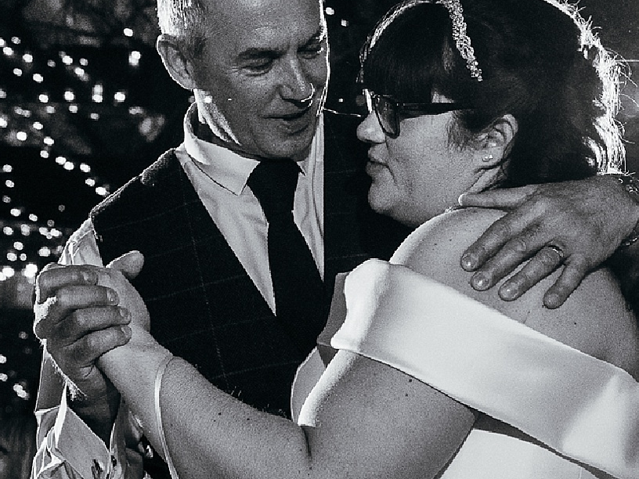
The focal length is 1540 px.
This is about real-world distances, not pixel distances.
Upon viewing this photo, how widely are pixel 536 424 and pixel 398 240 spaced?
0.66m

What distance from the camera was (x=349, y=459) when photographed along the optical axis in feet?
4.34

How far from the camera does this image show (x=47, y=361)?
2011 mm

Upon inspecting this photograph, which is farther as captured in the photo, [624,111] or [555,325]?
[624,111]

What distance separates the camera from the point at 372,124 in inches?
64.5

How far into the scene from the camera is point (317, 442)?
4.38 ft

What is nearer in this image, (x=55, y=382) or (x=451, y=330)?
(x=451, y=330)

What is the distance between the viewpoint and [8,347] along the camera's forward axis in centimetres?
924

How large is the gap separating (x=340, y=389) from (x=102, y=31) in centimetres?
315

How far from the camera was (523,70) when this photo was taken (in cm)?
160

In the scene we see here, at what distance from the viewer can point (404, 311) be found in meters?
1.39

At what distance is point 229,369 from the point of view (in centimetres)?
200

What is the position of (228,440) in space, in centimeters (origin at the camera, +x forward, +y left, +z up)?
(134, 8, -17)

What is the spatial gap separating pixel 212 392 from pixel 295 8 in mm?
787

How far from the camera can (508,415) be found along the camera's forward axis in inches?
56.1

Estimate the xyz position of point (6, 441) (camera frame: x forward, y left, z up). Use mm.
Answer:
(2881, 582, -375)

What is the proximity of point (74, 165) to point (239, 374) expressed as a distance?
3310mm

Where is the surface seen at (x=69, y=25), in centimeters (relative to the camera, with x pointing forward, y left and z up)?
(440, 72, 62)

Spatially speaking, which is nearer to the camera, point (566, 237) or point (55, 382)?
point (566, 237)

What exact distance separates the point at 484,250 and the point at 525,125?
218 millimetres

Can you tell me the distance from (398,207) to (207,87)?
54 centimetres
